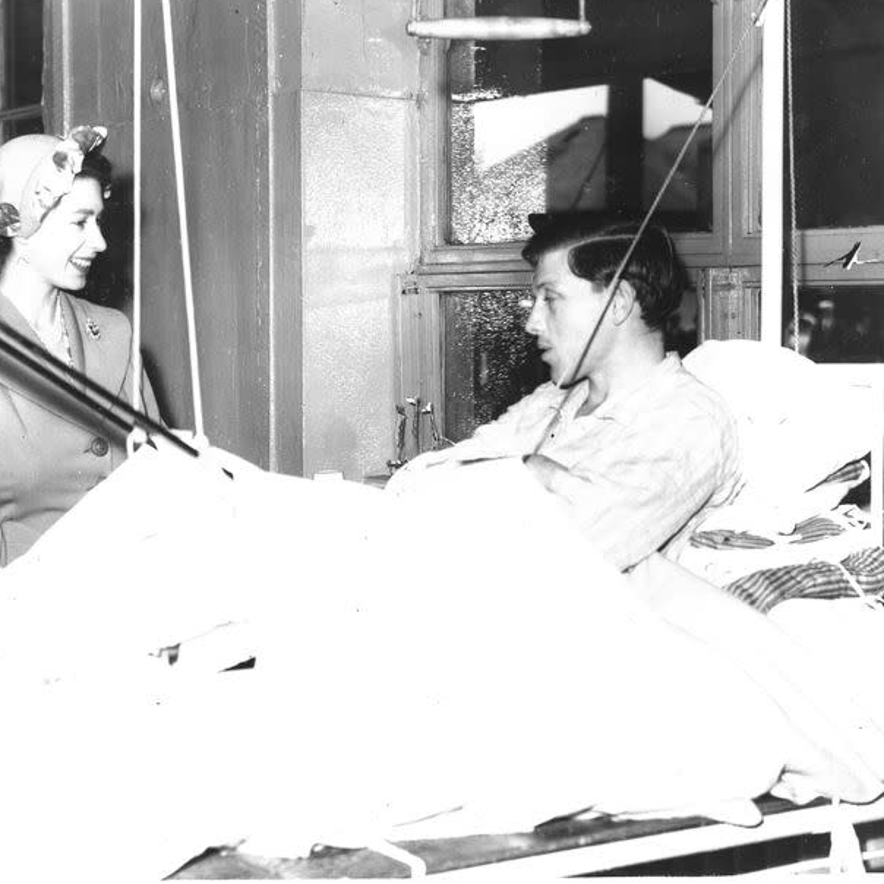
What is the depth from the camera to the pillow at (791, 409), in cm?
237.1
